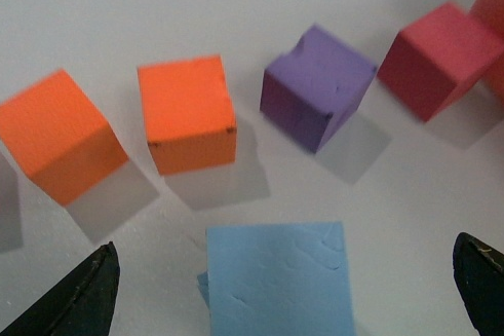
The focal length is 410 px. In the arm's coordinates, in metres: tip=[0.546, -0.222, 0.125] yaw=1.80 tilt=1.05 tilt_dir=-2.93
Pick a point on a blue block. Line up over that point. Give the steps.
Blue block: pixel (280, 305)
Going straight down, the gripper lands at: (249, 296)
Offset right in the picture ≈ 0.013 m
Offset up in the picture ≈ -0.003 m
Picture right, in the arm's axes = (cos(yaw), sin(yaw)) = (cos(1.80), sin(1.80)) = (-0.227, 0.974)
Picture up, in the arm's axes = (-sin(yaw), cos(yaw)) = (-0.974, -0.227)
Move = offset right × picture right + offset up × picture up = 0.013 × (-0.227, 0.974) + (-0.003) × (-0.974, -0.227) = (0.000, 0.013) m
Target = tip + move = (0.546, -0.222) + (0.000, 0.013) = (0.546, -0.209) m
Length of the move = √(0.000² + 0.013²) = 0.013 m
Lined up already (within 0.02 m)? 0.013 < 0.02, so yes
